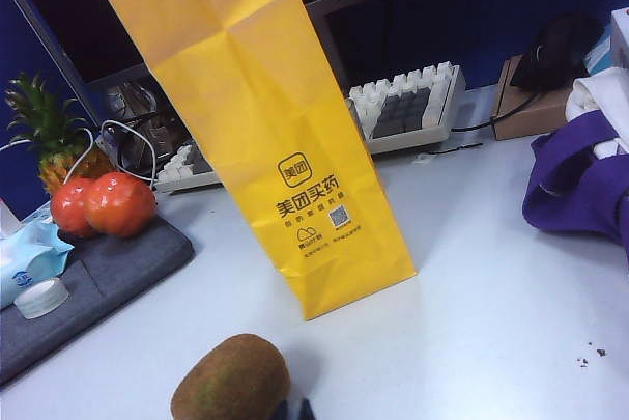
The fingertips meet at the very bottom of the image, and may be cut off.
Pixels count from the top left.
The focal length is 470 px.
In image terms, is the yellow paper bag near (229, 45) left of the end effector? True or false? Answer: True
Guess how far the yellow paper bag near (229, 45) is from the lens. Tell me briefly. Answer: About 10.6 inches from the camera.
